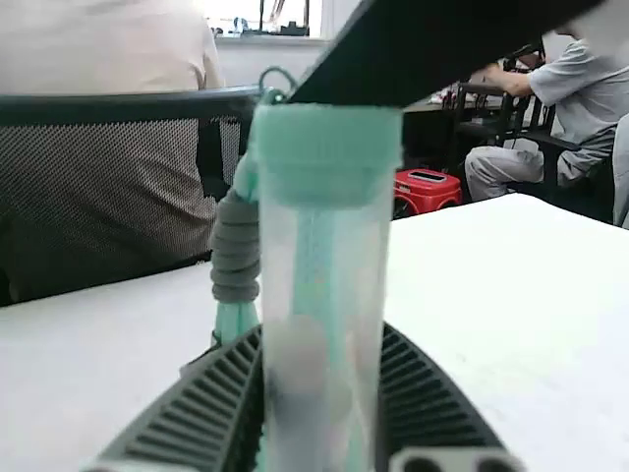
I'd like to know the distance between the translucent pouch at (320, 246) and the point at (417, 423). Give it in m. 0.039 meters
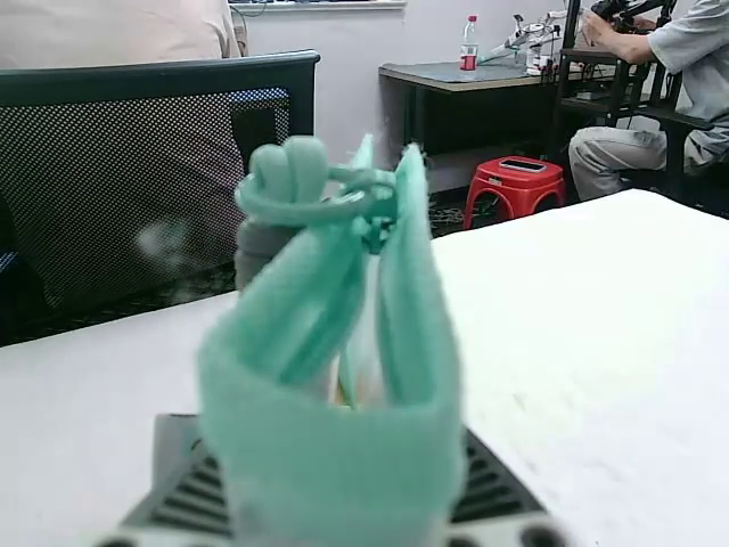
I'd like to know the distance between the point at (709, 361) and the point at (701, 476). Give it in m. 0.098 meters
